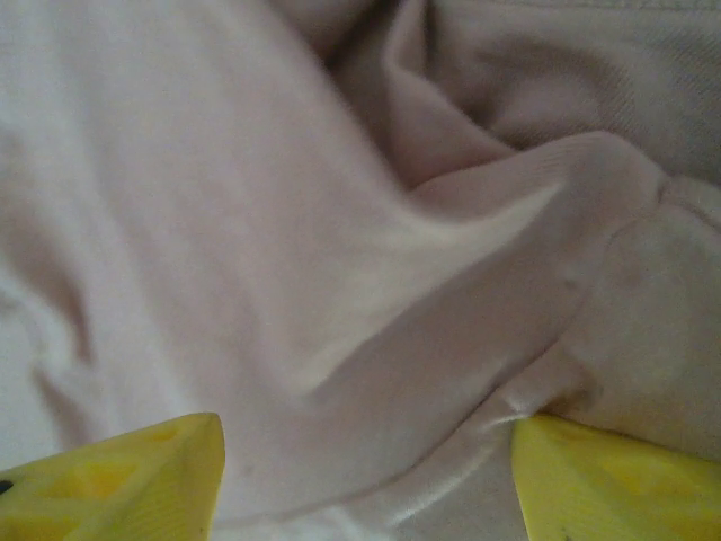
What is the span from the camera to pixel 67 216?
14.6 centimetres

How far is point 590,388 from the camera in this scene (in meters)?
0.08

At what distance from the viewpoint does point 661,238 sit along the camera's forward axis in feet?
0.24

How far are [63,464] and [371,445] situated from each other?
0.205ft

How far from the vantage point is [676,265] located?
7.3 cm

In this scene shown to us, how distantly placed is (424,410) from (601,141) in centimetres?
6.3

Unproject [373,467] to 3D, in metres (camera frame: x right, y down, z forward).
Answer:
(0.002, 0.049, 0.107)

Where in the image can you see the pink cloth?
(225,203)

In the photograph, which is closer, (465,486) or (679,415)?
(679,415)

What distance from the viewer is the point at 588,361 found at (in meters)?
0.08

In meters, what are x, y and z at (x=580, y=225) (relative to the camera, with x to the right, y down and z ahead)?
(0.038, -0.007, 0.076)

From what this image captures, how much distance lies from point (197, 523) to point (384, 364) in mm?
47

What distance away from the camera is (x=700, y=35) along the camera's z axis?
65 millimetres

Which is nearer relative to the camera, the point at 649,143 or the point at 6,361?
the point at 649,143

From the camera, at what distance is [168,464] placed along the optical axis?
70mm

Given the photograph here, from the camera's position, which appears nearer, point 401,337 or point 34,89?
point 401,337

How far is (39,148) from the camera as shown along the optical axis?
5.59 inches
